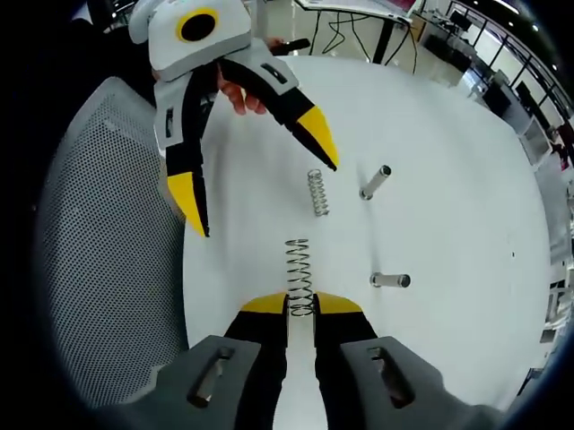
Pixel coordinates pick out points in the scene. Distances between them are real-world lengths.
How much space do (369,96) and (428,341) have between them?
1.305 feet

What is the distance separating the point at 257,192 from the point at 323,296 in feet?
0.473

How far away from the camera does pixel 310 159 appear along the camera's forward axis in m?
0.230

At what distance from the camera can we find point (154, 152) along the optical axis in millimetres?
183

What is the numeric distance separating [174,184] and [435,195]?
0.994 ft

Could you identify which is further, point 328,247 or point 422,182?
point 422,182

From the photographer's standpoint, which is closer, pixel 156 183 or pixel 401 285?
pixel 401 285

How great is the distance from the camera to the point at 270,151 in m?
0.234

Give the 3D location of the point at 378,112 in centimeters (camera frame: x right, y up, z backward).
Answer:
(14.1, 16.8, -26.5)

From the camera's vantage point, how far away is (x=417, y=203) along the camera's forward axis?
0.212 m

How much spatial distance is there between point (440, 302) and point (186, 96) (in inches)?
13.41

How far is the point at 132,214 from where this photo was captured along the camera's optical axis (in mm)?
154

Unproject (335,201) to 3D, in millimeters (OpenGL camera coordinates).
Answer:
(47, 13, -212)

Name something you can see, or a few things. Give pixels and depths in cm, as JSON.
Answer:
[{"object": "white counter", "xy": [448, 134], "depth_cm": 26.3}, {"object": "spring", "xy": [300, 265], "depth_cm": 18.8}]

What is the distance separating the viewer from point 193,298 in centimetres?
17.6

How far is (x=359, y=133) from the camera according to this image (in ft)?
0.810

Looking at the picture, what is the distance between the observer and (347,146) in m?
0.238

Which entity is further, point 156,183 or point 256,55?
point 156,183
